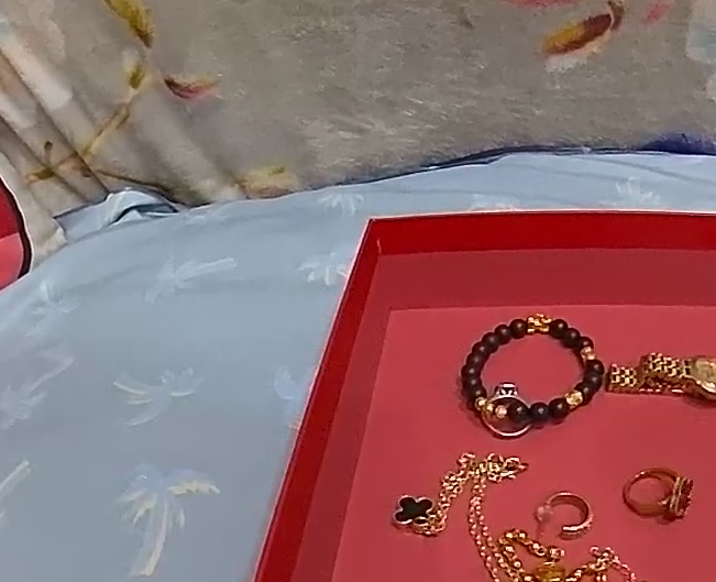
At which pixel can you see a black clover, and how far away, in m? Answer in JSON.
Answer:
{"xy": [415, 513], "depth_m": 0.213}

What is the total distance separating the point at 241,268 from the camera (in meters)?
0.38

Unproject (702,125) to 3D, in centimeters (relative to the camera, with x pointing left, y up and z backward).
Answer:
(-22.7, 12.2, -40.6)

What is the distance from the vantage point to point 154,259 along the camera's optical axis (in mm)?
401

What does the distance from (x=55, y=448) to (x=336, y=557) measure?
154 millimetres

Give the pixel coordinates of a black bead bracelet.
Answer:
(524, 387)

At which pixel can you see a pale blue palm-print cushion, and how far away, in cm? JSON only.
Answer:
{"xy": [12, 508], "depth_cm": 24.9}

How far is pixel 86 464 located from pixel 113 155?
30.3cm

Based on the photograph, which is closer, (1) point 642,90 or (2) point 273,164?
(1) point 642,90

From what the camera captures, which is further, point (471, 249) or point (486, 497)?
point (471, 249)

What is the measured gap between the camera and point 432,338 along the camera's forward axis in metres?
0.30

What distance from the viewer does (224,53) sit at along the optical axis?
1.423 ft

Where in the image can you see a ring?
(658, 494)

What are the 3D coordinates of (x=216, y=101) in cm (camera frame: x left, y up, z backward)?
(9.7, 13.6, -45.9)

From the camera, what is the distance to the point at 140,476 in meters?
0.26

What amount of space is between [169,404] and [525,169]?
0.26 meters

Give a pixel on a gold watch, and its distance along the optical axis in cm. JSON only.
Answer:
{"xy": [678, 379], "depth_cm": 24.3}

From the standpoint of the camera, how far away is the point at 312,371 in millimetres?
300

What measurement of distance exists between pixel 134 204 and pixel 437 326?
29.6 cm

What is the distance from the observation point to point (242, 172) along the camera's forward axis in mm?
493

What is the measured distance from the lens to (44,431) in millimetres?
294

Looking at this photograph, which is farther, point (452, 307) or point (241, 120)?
point (241, 120)

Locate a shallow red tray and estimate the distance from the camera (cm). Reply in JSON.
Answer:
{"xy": [298, 530], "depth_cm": 17.3}
